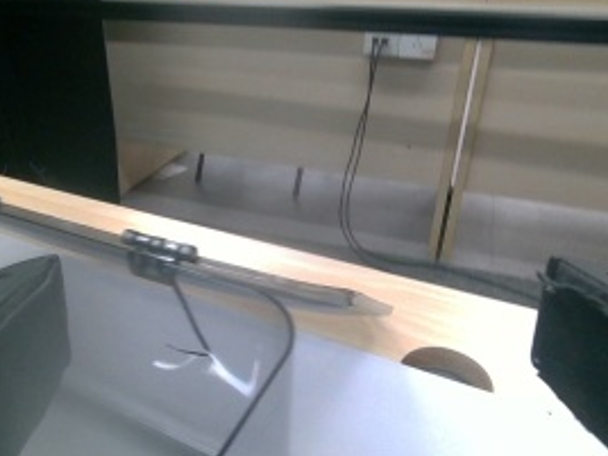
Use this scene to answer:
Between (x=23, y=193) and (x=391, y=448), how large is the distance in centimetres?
42.2

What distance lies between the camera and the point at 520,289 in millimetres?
1431

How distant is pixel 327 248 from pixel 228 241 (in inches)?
46.84

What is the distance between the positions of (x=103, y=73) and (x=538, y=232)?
1.387 m

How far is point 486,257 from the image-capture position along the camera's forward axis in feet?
5.069

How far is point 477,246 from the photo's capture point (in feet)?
5.231

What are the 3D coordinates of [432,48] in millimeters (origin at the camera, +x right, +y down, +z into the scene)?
(297, -420, 1199)

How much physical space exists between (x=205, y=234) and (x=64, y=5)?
97.1cm

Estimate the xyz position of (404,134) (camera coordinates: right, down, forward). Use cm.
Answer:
(26.2, -24.5, 134.1)

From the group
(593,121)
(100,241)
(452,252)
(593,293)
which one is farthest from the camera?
(452,252)

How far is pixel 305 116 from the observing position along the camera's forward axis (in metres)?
1.404

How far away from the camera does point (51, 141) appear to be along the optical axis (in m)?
1.329

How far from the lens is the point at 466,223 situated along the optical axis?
1.682 metres

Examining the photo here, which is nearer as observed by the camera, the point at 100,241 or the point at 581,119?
the point at 100,241

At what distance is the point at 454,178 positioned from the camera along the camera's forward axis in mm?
1365

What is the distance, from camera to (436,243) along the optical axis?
149.5cm

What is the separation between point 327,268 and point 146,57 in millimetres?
1335

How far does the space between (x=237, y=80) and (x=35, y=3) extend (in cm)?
54.8

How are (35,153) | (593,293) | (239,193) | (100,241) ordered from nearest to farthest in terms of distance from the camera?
(593,293) → (100,241) → (35,153) → (239,193)

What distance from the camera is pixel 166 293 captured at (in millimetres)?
187

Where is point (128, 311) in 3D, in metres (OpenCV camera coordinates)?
(-0.074, 0.035, 0.200)

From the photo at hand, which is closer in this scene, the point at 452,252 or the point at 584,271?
the point at 584,271
